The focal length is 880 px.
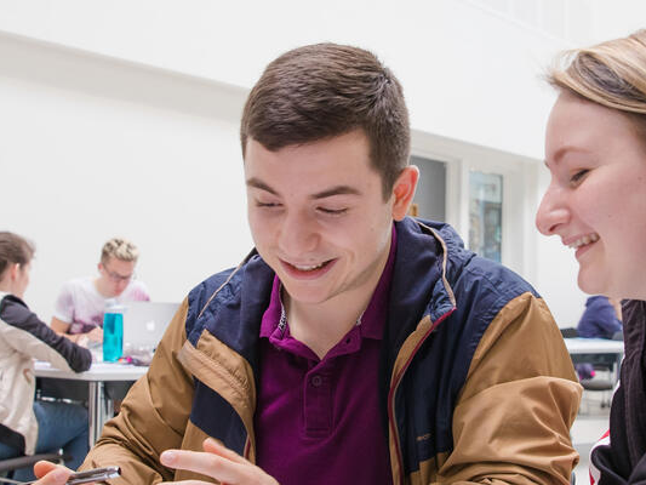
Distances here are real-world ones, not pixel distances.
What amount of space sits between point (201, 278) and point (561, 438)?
5.01m

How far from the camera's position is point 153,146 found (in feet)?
18.9

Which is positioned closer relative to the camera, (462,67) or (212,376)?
(212,376)

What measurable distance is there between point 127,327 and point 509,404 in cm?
338

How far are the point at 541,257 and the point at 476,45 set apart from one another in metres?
2.35

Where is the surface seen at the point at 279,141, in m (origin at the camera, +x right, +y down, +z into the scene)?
(-0.06, -0.15, 1.26)

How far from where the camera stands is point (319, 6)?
6.70m

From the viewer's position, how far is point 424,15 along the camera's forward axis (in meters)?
7.78

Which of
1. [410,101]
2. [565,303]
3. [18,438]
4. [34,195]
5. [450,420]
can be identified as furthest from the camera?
[565,303]

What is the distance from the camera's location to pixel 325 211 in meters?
1.28

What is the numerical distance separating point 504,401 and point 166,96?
4953 mm

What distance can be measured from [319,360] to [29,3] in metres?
4.05

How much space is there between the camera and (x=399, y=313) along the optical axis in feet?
4.36

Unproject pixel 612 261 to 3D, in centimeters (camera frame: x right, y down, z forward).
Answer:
(34, 2, 109)

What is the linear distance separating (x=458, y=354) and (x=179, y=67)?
4726mm

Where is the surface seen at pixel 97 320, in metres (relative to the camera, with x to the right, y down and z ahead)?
(-1.36, 0.47, 5.20)

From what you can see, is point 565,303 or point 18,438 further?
point 565,303

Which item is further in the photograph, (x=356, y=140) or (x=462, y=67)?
(x=462, y=67)

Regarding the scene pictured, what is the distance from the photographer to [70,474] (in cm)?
121

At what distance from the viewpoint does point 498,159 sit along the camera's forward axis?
9.14m

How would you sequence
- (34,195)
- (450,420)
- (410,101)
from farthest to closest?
(410,101), (34,195), (450,420)

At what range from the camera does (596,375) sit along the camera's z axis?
8260 mm

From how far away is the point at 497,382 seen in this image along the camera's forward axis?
124 cm
